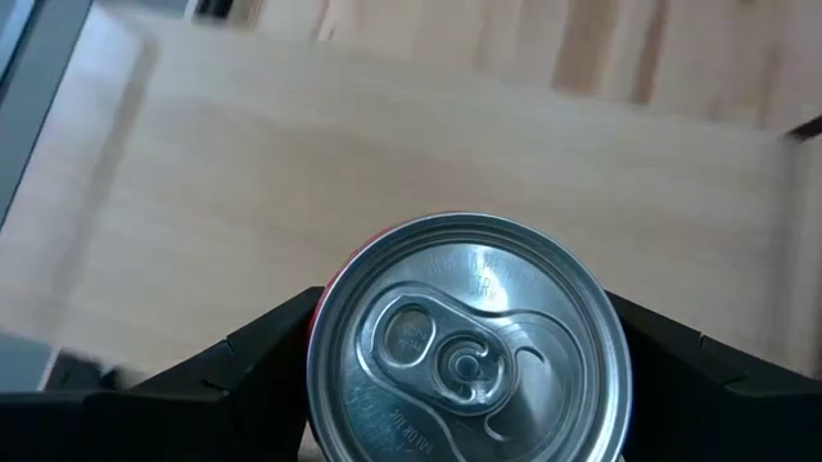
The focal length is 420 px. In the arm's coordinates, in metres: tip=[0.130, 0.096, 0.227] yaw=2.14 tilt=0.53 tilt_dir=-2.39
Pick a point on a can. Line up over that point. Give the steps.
Can: pixel (469, 336)
Spot straight below the gripper: (452, 307)
Offset right in the image ≈ 0.003 m
Offset up in the image ≈ -0.006 m
Image right, in the arm's axes = (cos(yaw), sin(yaw)) = (cos(2.14), sin(2.14)) = (-0.539, 0.842)
Image up, in the arm's axes = (-sin(yaw), cos(yaw)) = (-0.842, -0.539)
Move = offset right × image right + offset up × image up = 0.003 × (-0.539, 0.842) + (-0.006) × (-0.842, -0.539) = (0.003, 0.006) m
New position = tip + move = (0.130, 0.096) + (0.003, 0.006) = (0.133, 0.102) m
Distance to move = √(0.003² + 0.006²) = 0.007 m
Already lined up (within 0.02 m)? 0.007 < 0.02, so yes
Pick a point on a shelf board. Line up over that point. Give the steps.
Shelf board: pixel (384, 167)
Spot straight below the gripper: (452, 307)
Offset right in the image ≈ -0.036 m
Offset up in the image ≈ 0.073 m
Image right, in the arm's axes = (cos(yaw), sin(yaw)) = (cos(2.14), sin(2.14)) = (-0.539, 0.842)
Image up, in the arm's axes = (-sin(yaw), cos(yaw)) = (-0.842, -0.539)
Move = offset right × image right + offset up × image up = -0.036 × (-0.539, 0.842) + 0.073 × (-0.842, -0.539) = (-0.042, -0.070) m
New position = tip + move = (0.130, 0.096) + (-0.042, -0.070) = (0.088, 0.026) m
Distance to move = √((-0.042)² + (-0.070)²) = 0.082 m
Already lined up (within 0.02 m)? 0.082 ≥ 0.02, so no
